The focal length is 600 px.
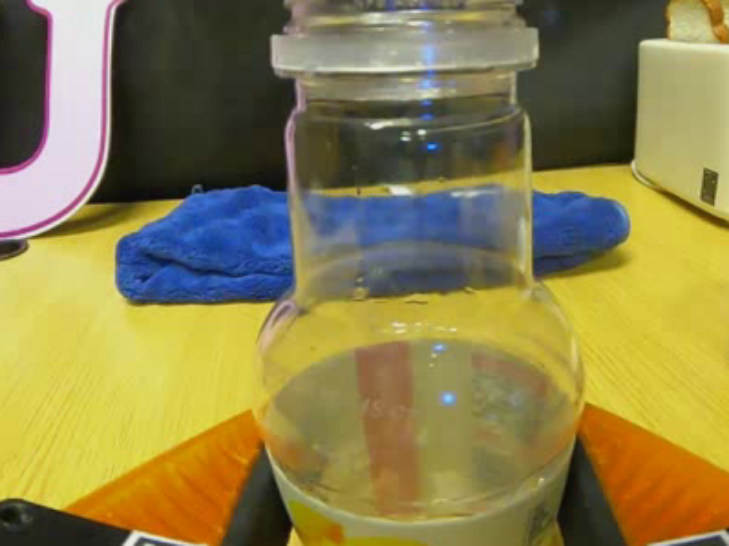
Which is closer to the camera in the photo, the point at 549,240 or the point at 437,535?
the point at 437,535

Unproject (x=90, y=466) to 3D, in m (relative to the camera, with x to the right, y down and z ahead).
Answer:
(-0.110, 0.094, 0.209)

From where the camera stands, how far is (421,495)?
0.088 metres

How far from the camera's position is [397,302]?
0.085 meters

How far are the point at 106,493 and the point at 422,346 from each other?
72mm

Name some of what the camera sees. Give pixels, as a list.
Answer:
- water bottle (417,344)

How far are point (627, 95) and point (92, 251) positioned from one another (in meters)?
0.559

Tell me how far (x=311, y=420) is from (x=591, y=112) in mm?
581

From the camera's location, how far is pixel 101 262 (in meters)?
0.421

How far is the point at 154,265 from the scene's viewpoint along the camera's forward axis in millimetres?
356

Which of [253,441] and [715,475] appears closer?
[715,475]

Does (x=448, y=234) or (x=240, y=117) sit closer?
(x=448, y=234)

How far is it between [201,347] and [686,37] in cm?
47.9

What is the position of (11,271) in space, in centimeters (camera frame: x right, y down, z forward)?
(-27.5, 1.3, 40.1)

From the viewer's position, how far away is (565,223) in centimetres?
34.2

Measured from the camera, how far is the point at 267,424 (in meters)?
0.100

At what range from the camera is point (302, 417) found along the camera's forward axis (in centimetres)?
9.3

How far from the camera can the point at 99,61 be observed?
1.502 feet
